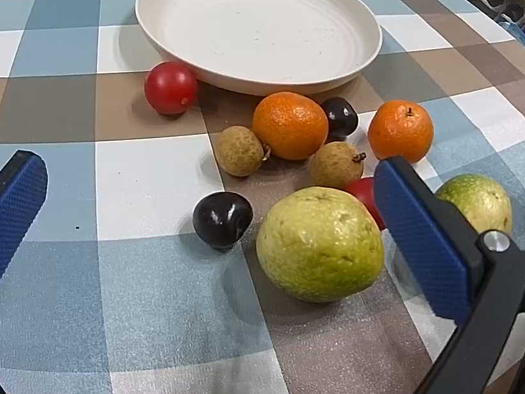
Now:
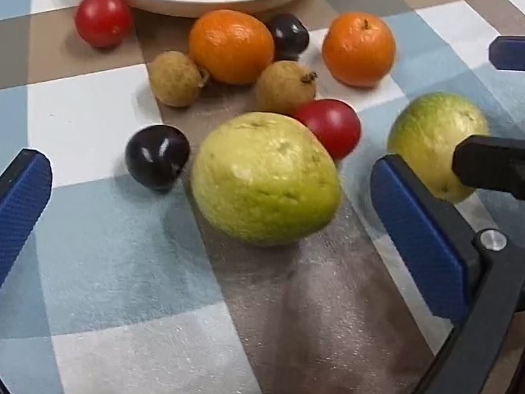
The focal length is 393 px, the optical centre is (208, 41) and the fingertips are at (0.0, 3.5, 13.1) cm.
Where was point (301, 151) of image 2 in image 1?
[357, 221]
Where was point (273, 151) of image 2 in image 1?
[335, 220]
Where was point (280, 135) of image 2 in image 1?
[341, 208]
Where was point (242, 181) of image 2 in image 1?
[307, 245]
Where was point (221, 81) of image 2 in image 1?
[279, 156]
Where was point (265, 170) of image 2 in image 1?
[328, 236]
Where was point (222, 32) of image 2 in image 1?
[286, 113]
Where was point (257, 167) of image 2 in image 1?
[321, 234]
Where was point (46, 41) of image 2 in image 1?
[113, 102]
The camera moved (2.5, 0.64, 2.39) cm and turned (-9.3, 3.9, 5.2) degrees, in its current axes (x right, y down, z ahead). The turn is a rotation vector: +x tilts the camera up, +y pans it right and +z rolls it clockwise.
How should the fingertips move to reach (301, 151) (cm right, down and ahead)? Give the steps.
In image 1: (357, 221)
Lens distortion: too large to triangulate
Depth by eye ≈ 12.1 cm
Right of the camera ≈ 3.0 cm
Down from the camera ≈ 3.5 cm
Offset = (right, down, depth) - fingertips = (3.0, 3.5, 12.1) - (0.0, 3.5, 13.1) = (3.0, 0.0, -1.0) cm
Would the fingertips close on that exact spot? maybe
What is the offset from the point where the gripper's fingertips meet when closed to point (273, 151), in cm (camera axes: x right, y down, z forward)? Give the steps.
In image 1: (335, 220)
Lens distortion: too large to triangulate
Depth by eye ≈ 12.0 cm
Right of the camera = (x - centre x) * depth / focal length = (273 - 208) * 12.0 / 393 = 2.0 cm
Down from the camera = (y - centre y) * depth / focal length = (151 - 41) * 12.0 / 393 = 3.4 cm
Offset = (right, down, depth) - fingertips = (2.0, 3.4, 12.0) - (0.0, 3.5, 13.1) = (2.0, -0.1, -1.1) cm
Would the fingertips close on that exact spot? maybe
